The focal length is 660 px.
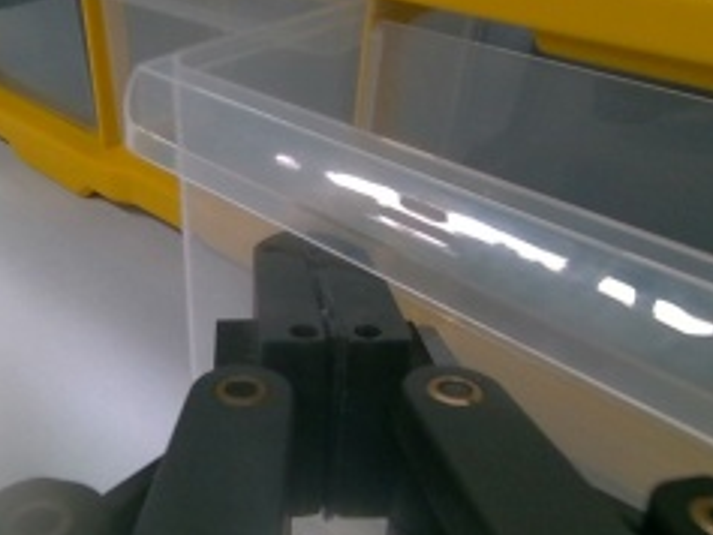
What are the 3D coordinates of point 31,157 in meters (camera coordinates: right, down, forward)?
(-0.148, -0.050, 0.278)

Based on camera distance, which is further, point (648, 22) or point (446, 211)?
point (648, 22)

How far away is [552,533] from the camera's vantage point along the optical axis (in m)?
0.055

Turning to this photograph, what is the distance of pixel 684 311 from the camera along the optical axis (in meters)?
0.065

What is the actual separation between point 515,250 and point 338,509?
40 millimetres

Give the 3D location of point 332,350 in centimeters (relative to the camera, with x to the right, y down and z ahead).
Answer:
(-0.3, 1.0, 7.9)

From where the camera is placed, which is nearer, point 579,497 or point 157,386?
point 579,497

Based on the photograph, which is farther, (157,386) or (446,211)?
(157,386)

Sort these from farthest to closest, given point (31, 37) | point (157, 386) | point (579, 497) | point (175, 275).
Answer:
point (31, 37)
point (175, 275)
point (157, 386)
point (579, 497)

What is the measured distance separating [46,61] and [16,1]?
0.091 feet

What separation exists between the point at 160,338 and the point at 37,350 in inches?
1.55

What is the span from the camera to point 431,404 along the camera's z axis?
71 mm

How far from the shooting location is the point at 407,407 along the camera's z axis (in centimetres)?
7.2

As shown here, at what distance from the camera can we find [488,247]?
7.3cm

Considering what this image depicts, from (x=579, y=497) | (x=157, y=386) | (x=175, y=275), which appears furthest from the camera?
(x=175, y=275)

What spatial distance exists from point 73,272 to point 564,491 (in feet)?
0.681

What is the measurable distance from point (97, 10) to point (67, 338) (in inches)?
4.70

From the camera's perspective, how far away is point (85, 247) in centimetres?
23.9

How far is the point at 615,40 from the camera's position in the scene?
0.131 m

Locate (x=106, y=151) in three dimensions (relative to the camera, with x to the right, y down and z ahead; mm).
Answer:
(-101, -47, 252)

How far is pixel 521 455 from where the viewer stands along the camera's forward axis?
0.064 m

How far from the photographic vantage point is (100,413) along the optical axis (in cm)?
17.9
